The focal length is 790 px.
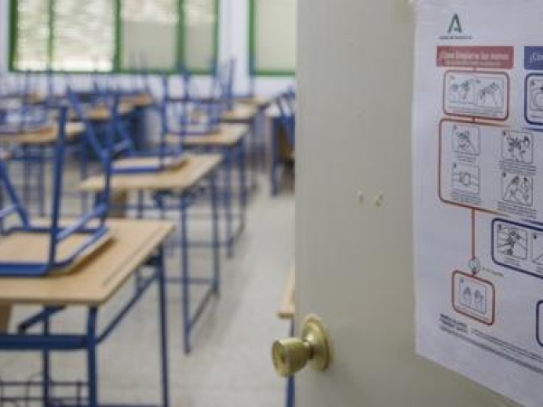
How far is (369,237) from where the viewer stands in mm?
831

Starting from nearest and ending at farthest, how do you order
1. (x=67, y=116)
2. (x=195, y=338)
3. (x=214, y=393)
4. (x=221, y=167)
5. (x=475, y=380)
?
(x=475, y=380)
(x=67, y=116)
(x=214, y=393)
(x=195, y=338)
(x=221, y=167)

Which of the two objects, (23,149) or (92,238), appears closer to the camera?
(92,238)

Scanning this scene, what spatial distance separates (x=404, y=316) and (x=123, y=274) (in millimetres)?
1162

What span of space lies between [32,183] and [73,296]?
214 inches

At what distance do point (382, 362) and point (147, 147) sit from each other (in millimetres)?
7360

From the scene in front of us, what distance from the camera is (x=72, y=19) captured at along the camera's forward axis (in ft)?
28.5

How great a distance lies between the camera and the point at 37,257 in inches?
75.4

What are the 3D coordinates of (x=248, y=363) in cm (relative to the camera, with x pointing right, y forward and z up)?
(-9, 315, -64)

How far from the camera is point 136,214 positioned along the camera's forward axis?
4.69 metres

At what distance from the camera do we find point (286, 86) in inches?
333

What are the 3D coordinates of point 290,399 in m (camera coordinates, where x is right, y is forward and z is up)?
(0.05, 2.02, -0.50)

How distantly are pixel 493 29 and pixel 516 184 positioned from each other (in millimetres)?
129

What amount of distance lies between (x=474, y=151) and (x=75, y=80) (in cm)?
847

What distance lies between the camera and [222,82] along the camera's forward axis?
22.2 feet

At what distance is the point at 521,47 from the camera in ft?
2.02

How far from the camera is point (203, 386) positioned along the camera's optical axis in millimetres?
2927

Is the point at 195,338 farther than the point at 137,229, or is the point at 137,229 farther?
the point at 195,338

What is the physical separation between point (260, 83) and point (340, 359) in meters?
7.83

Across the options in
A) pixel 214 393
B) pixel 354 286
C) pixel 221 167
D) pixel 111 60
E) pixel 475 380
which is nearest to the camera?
pixel 475 380

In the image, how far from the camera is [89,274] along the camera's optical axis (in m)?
1.84

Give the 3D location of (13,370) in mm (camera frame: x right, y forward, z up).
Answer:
(-999, 3061, -646)

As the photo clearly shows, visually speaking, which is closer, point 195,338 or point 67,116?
point 67,116
